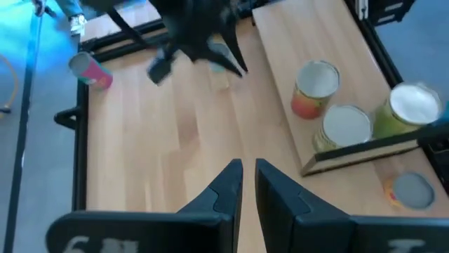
Q1. To find the red-and-orange can located at 317,84 in a copy of this photo flipped top-to-bottom, should you look on the left or right?
A1. right

Q2. If this image loads line by line from the top down, which of the white-topped can located at 345,131 or the red-and-orange can located at 317,84 appears on screen first?
A2. the red-and-orange can

Q3. Suppose the wrist-camera picture is spun 180 degrees. Of the red-and-orange can located at 317,84 or the white-topped can located at 345,131, which ends up closer to the image's bottom?
A3. the red-and-orange can

